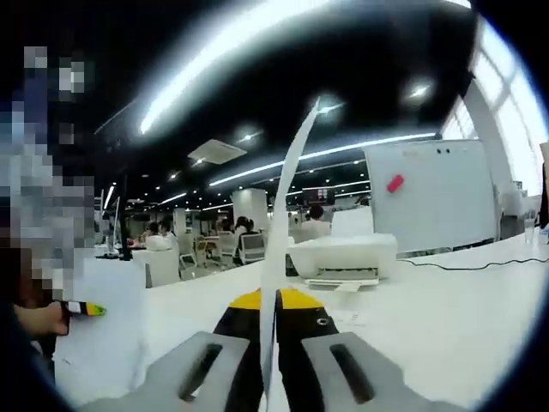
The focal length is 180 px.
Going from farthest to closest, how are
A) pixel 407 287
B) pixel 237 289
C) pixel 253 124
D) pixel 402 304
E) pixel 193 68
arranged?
pixel 253 124 > pixel 193 68 > pixel 237 289 > pixel 407 287 > pixel 402 304

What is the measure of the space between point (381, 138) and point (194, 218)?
536.4cm

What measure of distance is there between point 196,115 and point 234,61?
1170mm

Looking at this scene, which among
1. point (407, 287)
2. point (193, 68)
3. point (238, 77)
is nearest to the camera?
point (407, 287)

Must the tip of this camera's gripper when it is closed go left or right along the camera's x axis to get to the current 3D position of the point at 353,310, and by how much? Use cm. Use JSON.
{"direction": "right", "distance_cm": 18.9}

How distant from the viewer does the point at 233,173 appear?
16.317 feet

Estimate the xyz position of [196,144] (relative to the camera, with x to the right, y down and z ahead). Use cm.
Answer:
(-158.1, -128.1, 321.3)

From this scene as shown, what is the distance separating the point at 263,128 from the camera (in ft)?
10.260

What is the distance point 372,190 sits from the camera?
870 millimetres

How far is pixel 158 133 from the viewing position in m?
2.539

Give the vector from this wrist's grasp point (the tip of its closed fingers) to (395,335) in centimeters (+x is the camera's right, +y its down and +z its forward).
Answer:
(22.0, 18.7, 9.4)

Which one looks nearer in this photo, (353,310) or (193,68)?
(353,310)

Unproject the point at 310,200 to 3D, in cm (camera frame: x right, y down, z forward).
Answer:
(62.9, -14.4, 313.1)

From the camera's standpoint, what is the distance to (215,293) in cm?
57.6

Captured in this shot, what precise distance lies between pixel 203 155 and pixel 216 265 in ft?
8.381

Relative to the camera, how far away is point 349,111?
2.739 m

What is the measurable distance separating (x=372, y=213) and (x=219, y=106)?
2.556 m

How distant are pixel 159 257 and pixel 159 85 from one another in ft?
6.949

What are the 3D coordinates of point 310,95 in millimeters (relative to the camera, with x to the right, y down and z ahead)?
(542, -1751, 2372)

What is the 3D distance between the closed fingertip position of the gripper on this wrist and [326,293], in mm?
468

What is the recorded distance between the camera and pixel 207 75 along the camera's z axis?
1698 millimetres

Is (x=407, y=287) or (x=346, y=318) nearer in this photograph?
(x=346, y=318)

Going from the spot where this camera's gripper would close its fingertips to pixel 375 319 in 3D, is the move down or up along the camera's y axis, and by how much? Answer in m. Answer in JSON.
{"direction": "down", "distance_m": 0.194}

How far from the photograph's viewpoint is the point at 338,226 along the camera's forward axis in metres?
0.907

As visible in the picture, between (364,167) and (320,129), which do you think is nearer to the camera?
(320,129)

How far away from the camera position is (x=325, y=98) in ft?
7.979

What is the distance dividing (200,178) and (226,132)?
7.767ft
